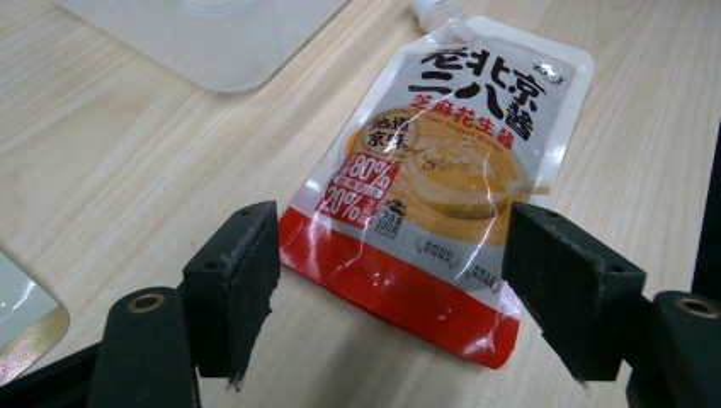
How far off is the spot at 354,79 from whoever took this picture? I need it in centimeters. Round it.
Depth: 18 cm.

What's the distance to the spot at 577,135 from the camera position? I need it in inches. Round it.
Around 7 in.

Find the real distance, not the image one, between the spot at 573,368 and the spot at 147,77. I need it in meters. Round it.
I'd say 0.20 m.

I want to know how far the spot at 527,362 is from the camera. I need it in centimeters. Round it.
About 13 cm from the camera.

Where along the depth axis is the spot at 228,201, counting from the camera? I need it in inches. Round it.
I'd estimate 6 in.

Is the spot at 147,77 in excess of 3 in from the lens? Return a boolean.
True

